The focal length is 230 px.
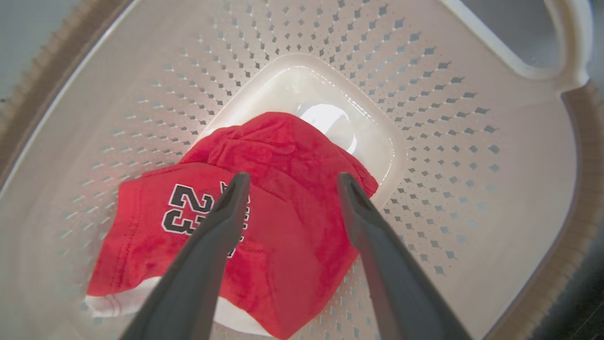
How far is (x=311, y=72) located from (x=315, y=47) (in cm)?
3.0

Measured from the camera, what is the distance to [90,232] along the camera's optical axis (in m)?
0.172

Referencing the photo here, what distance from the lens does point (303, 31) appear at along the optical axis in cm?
20.5

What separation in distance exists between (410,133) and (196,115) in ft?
0.667

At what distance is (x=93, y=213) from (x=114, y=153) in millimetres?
51

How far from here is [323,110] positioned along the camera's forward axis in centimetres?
24.9

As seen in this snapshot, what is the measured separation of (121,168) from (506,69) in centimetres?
27.4

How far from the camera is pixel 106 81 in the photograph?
0.132 meters

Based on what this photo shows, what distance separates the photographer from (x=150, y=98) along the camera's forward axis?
17.0cm

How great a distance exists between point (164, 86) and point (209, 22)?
5.8cm

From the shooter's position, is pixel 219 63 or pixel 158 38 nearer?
pixel 158 38

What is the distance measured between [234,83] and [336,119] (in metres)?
0.110

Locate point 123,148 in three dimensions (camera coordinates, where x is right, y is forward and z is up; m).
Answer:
(-0.143, 0.181, 0.012)

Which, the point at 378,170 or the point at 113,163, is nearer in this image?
the point at 113,163

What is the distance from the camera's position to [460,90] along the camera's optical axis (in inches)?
5.71

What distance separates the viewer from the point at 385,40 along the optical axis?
16.3 centimetres

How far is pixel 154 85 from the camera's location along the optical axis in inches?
6.47

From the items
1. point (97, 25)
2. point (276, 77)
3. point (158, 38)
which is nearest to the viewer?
point (97, 25)

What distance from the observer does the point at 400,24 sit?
143mm

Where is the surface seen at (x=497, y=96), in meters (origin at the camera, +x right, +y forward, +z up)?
(0.108, 0.124, 0.037)

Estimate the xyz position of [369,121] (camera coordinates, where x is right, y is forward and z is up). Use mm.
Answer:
(72, 248, 45)

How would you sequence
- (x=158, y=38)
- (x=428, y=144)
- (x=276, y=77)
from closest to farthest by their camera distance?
(x=158, y=38)
(x=428, y=144)
(x=276, y=77)

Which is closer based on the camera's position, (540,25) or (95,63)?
(95,63)
